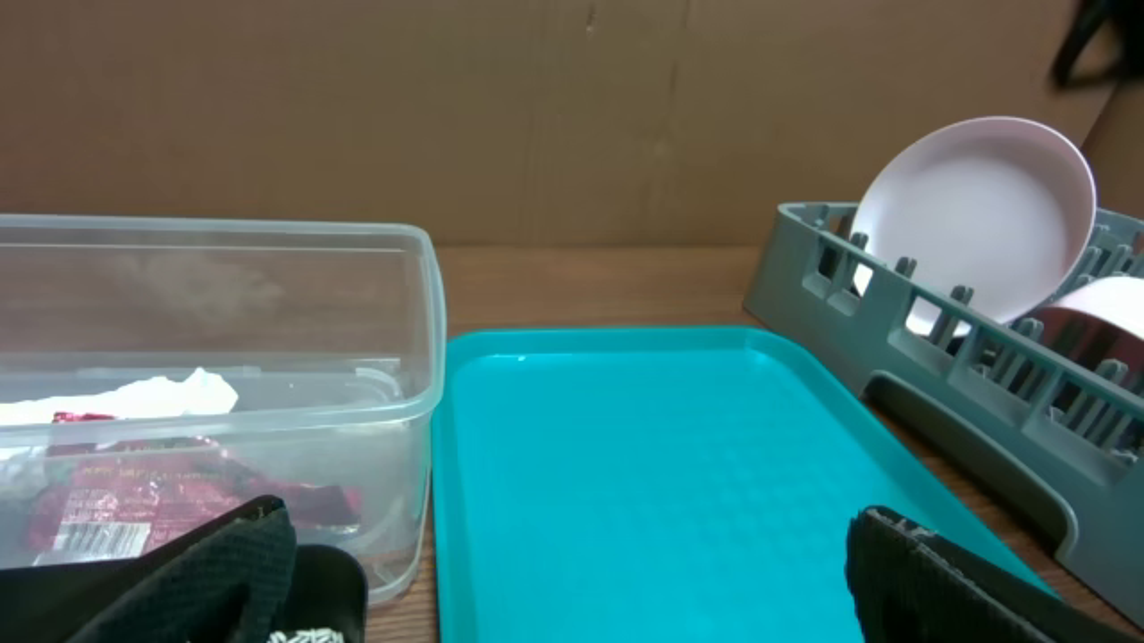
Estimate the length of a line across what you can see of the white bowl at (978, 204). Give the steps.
Actual size ≈ 16.4 cm
Edge pixels: (894, 160), (1080, 253)
Apparent size = √((1080 − 894)² + (253 − 160)²) = 208 px
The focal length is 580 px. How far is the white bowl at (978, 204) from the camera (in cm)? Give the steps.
Distance from the camera = focal length × actual size / apparent size = 580 × 16.4 / 208 = 45.7 cm
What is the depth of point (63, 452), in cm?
19.2
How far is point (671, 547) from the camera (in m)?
0.30
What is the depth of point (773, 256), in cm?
53.3
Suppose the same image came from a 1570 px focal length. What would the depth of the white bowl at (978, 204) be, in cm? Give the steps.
Distance from the camera = focal length × actual size / apparent size = 1570 × 16.4 / 208 = 123.8 cm
